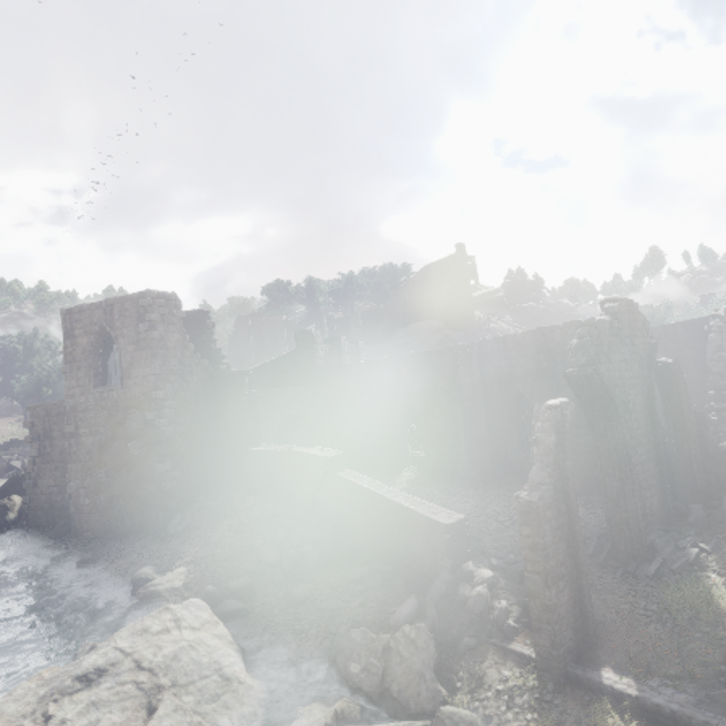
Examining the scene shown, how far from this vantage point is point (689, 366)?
26.7 metres

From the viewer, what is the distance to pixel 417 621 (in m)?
14.0

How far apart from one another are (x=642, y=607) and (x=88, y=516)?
25.1 meters

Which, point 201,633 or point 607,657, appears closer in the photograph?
point 607,657

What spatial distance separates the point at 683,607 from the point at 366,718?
771cm

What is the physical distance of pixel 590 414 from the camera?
14.1 m

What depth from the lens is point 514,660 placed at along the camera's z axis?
1210 centimetres

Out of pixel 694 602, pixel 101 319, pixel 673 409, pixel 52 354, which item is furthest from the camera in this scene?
pixel 52 354

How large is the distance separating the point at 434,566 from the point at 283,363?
72.2 feet

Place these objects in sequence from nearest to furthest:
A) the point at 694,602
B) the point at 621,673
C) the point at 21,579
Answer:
the point at 621,673 < the point at 694,602 < the point at 21,579

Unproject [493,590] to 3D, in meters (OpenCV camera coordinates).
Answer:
(3.64, 6.19, 14.22)

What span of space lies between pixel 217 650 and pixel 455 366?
17158 mm

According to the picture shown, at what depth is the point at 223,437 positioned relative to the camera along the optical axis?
1124 inches

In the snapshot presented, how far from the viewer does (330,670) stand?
13.7 m

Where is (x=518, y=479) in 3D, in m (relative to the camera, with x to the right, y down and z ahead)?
(7.35, 5.41, 23.89)

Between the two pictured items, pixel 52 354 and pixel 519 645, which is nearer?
pixel 519 645

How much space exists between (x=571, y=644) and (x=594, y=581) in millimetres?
3101

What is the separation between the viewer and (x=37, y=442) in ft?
102

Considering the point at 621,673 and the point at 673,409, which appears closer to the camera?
the point at 621,673

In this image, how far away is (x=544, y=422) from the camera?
487 inches

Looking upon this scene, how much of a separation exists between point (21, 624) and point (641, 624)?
2103 cm

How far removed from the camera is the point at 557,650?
36.2ft

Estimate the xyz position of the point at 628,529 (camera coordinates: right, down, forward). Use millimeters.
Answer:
(7429, 4631, 13993)
